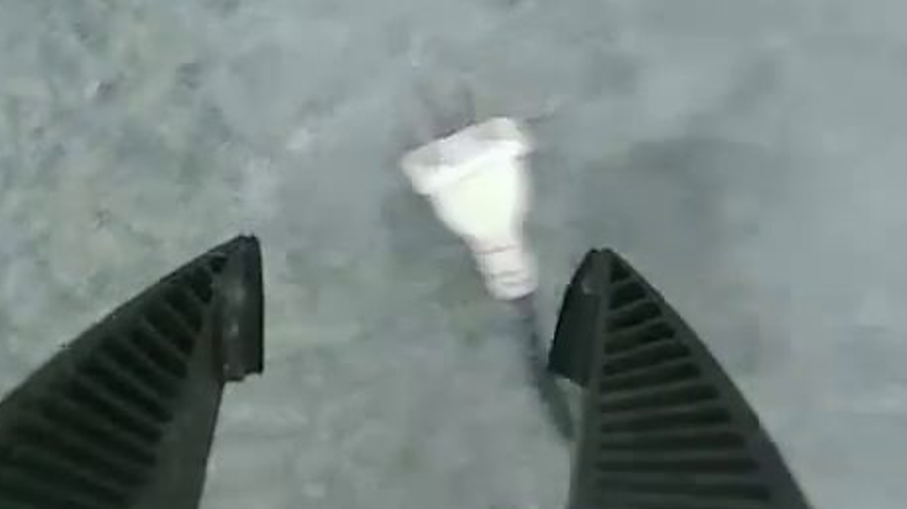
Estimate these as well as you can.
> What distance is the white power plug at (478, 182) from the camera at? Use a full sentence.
The scene depth at the white power plug at (478, 182) is 0.185 meters.
